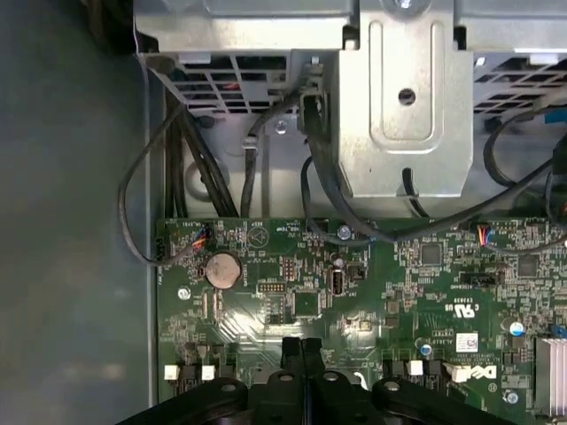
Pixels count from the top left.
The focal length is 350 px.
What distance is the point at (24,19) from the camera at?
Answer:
10.4 centimetres
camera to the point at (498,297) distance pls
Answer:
20.8 centimetres
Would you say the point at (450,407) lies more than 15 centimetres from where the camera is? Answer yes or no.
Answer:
No
